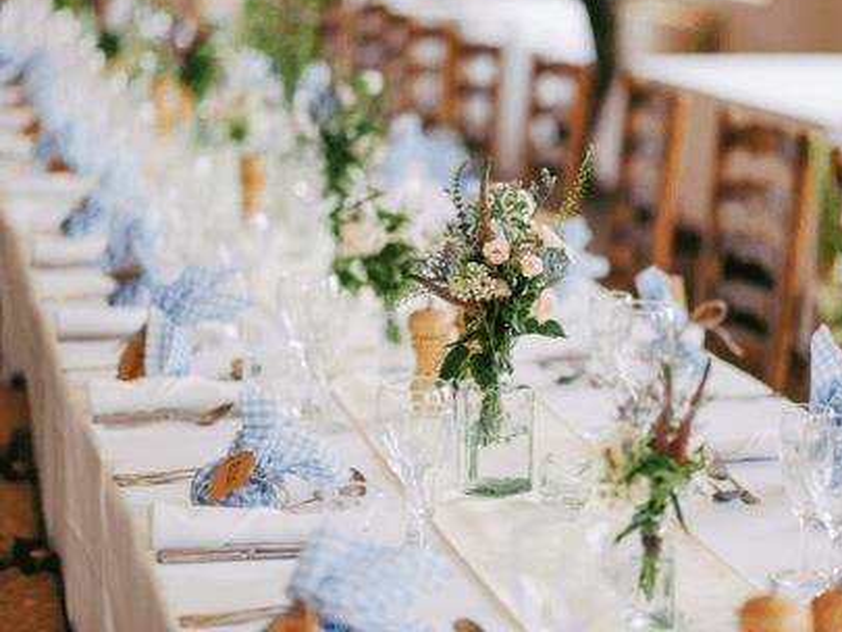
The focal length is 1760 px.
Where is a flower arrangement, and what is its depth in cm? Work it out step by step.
Location: (500, 273)
Opposite edges: (475, 381), (543, 173)
Span in pixels = √((543 − 475)² + (381 − 173)²) = 219 px
Physical span ≈ 23.2 cm
Distance = focal length × physical span ÷ span in pixels = 1760 × 23.2 ÷ 219 = 186.4 cm
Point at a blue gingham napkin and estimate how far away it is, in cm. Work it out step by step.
Location: (271, 458)
Opposite edges: (194, 477), (329, 445)
Span in pixels = √((329 − 194)² + (477 − 445)²) = 139 px
Physical span ≈ 14.2 cm
Distance = focal length × physical span ÷ span in pixels = 1760 × 14.2 ÷ 139 = 179.8 cm
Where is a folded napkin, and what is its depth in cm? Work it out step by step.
Location: (227, 527)
Opposite edges: (152, 527), (319, 527)
Span in pixels = 319 − 152 = 167 px
Physical span ≈ 16.3 cm
Distance = focal length × physical span ÷ span in pixels = 1760 × 16.3 ÷ 167 = 171.8 cm
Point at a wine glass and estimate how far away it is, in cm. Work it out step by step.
Location: (799, 499)
Opposite edges: (795, 406), (803, 595)
Span in pixels = √((803 − 795)² + (595 − 406)²) = 189 px
Physical span ≈ 17.8 cm
Distance = focal length × physical span ÷ span in pixels = 1760 × 17.8 ÷ 189 = 165.8 cm
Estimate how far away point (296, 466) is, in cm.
181.3
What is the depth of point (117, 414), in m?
2.06
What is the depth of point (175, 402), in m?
2.08
